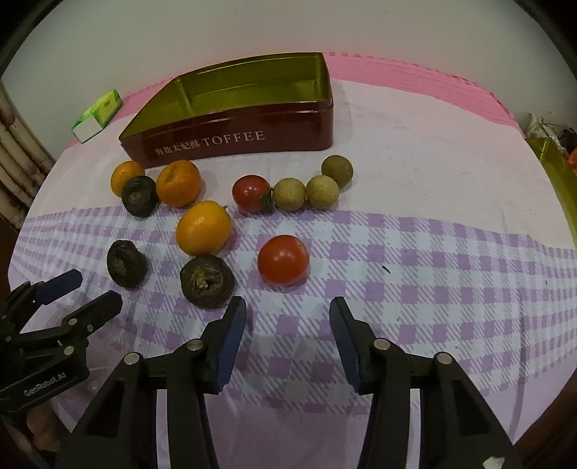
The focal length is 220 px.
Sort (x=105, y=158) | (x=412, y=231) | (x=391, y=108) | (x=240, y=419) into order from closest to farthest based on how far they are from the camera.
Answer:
1. (x=240, y=419)
2. (x=412, y=231)
3. (x=391, y=108)
4. (x=105, y=158)

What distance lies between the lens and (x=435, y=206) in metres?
0.152

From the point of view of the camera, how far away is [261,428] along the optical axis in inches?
3.95

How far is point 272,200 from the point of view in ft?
0.521

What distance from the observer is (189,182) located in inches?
6.33

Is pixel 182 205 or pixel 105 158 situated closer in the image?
pixel 182 205

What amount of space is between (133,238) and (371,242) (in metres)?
0.202

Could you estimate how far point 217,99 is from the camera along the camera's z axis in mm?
266

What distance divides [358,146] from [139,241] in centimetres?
22.1

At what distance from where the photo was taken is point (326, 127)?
0.549 feet

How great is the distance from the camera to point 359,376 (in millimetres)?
64

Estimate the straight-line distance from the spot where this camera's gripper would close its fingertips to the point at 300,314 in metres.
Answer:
0.009

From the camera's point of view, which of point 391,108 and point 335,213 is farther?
point 391,108

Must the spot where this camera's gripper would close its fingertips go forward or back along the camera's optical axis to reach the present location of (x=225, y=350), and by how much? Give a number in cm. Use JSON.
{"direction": "back", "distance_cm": 5.0}

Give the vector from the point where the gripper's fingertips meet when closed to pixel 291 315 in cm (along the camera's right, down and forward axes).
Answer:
(0.2, 0.7, 0.1)

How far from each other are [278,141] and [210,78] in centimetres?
21.4

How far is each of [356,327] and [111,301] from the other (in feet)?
0.515

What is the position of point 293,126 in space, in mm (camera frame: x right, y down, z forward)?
(6, -97, 166)

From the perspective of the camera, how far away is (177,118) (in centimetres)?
26.2

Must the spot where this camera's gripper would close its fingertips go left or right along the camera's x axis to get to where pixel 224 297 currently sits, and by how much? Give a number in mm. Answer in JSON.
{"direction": "left", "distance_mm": 40}

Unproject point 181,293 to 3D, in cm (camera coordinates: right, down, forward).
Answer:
(-7.6, 3.5, 14.5)

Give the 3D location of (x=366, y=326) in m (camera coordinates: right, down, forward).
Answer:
(0.034, 0.035, 0.087)

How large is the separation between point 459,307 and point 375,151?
15.2 cm

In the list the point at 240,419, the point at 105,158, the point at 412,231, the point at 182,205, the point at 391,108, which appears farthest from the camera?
the point at 105,158

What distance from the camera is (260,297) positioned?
137mm

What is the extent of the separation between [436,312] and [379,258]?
5.6cm

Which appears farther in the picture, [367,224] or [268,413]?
[367,224]
